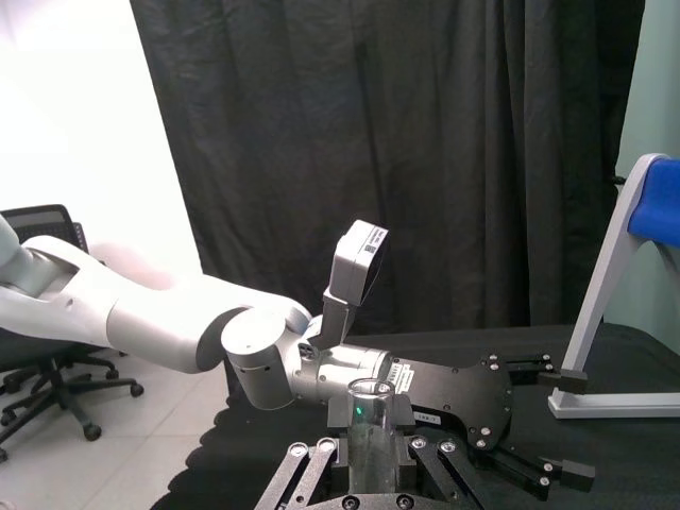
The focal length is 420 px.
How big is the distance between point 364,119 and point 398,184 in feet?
0.646

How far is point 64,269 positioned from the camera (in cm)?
48.1

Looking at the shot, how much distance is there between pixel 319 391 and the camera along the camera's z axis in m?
0.345

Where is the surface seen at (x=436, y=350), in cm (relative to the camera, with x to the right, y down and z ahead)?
(14.1, 13.6, 64.1)

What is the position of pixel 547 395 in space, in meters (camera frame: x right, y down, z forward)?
(0.244, 0.161, 0.498)

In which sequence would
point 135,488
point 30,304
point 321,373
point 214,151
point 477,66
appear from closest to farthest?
point 321,373 → point 30,304 → point 477,66 → point 214,151 → point 135,488

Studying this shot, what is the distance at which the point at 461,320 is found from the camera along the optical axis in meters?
1.126

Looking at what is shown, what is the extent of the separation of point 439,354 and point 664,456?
0.952 feet

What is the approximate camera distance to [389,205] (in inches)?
46.15

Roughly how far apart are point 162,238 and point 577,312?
2.080 m

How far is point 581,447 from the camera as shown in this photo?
41.2 cm

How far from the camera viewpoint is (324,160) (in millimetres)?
1196

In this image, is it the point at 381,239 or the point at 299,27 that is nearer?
the point at 381,239

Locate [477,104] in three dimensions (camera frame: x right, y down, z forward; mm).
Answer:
(310, -366, 969)

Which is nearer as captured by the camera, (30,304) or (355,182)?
(30,304)

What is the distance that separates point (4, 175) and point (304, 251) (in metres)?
2.205

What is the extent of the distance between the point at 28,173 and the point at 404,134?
2344 mm

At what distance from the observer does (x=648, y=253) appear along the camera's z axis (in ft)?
3.293

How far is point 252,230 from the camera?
1321 mm

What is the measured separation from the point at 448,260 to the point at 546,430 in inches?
27.89

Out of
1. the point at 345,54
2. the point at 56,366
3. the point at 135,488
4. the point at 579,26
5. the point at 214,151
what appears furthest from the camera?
the point at 56,366

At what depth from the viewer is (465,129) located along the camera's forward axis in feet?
3.318

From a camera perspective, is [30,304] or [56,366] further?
[56,366]
